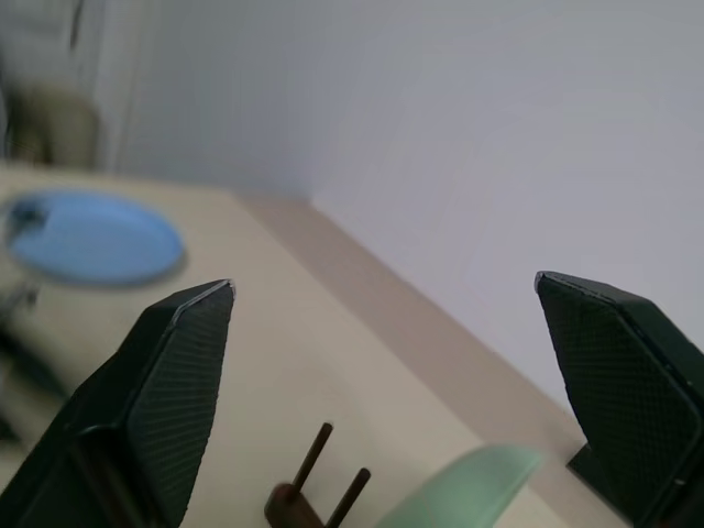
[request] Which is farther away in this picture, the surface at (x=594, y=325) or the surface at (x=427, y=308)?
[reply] surface at (x=427, y=308)
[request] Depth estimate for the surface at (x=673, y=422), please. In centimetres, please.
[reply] 6
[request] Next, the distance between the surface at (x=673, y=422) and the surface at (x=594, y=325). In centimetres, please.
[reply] 2
